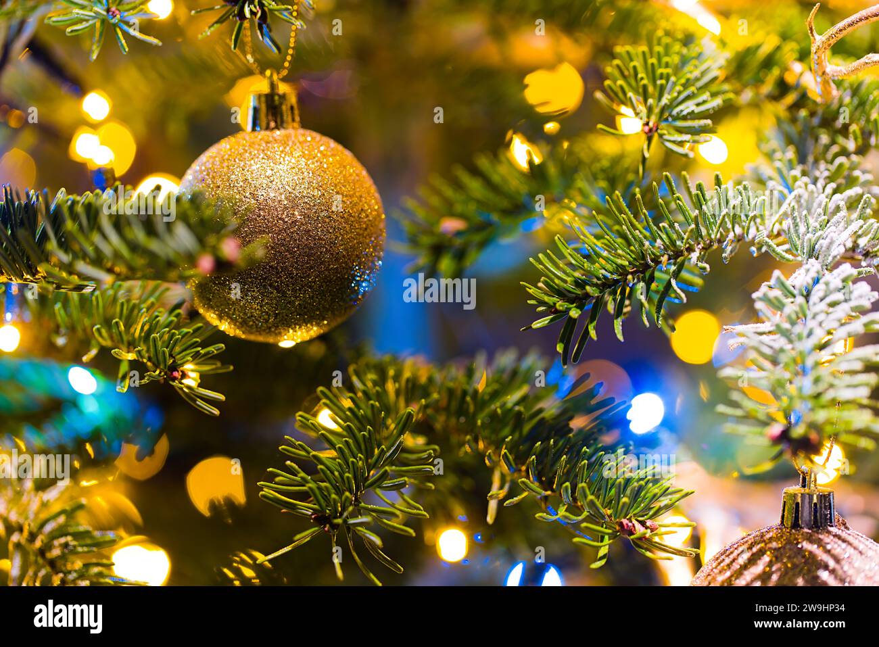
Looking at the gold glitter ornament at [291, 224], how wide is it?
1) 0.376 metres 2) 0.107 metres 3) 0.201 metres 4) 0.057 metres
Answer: 4
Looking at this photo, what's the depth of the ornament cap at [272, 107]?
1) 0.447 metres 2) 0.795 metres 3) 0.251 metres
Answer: 3
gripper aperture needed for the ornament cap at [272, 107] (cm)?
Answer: 1.7 centimetres
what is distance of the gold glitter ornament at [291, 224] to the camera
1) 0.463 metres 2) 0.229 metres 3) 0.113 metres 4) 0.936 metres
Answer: 2
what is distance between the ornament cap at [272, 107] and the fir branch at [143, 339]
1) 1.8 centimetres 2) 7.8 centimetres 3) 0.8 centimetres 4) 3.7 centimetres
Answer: 2
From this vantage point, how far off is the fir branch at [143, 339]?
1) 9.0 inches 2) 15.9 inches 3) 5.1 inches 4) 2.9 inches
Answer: 1
